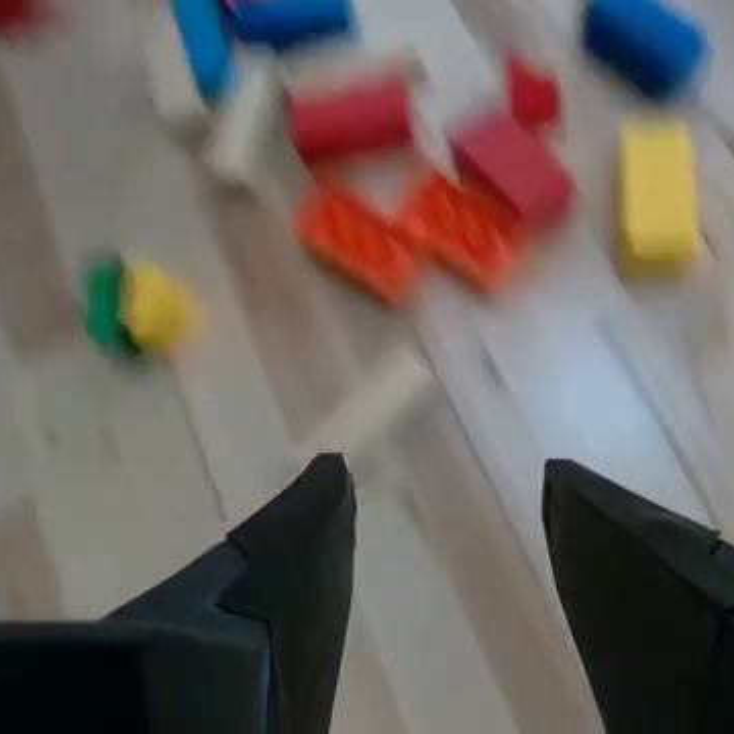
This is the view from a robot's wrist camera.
If sunlight bounced off a mirror at the yellow block @ 659,190 and landed on the red block @ 506,162, which way in the frame would the reflected light travel, left or right?
Answer:
left
If crop_x is updated from the yellow block @ 659,190's center x to the red block @ 506,162's center x, does the crop move toward the left or right?
Answer:
left
